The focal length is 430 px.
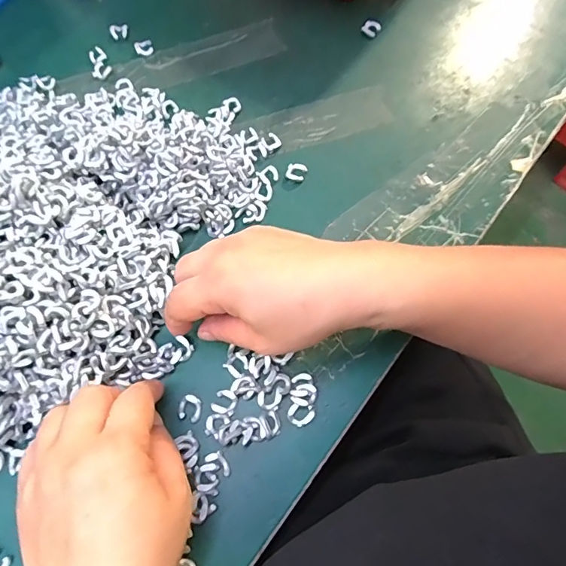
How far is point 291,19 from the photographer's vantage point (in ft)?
1.335

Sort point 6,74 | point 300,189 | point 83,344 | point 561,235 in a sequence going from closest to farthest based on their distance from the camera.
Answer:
point 83,344 < point 300,189 < point 6,74 < point 561,235

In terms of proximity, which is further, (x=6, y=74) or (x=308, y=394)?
(x=6, y=74)

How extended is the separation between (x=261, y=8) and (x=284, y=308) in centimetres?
32.9

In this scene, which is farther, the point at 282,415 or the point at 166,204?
the point at 166,204

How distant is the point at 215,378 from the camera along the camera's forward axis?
284mm

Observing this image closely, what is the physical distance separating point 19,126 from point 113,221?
5.05 inches

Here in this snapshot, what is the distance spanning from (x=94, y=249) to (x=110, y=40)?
0.236 m

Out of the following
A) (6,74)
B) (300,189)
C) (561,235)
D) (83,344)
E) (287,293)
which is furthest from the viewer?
(561,235)

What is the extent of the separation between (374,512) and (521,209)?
3.776 feet

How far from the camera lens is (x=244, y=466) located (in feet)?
0.872

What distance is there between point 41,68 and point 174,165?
0.180 m

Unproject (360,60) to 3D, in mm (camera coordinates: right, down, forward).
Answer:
(71, -203, 394)

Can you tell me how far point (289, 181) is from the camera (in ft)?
1.122

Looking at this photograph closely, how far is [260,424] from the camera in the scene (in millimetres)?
271

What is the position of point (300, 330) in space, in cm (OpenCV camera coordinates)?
(0.9, 2.5, 22.7)

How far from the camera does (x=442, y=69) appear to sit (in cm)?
38.8

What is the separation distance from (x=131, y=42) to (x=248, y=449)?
366mm

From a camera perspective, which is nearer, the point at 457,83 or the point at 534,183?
the point at 457,83

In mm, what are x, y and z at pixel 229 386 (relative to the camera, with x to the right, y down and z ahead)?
(-35, 67, 281)

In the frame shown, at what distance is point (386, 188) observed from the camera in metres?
0.343

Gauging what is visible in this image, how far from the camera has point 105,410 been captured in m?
0.226

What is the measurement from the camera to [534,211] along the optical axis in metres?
1.150
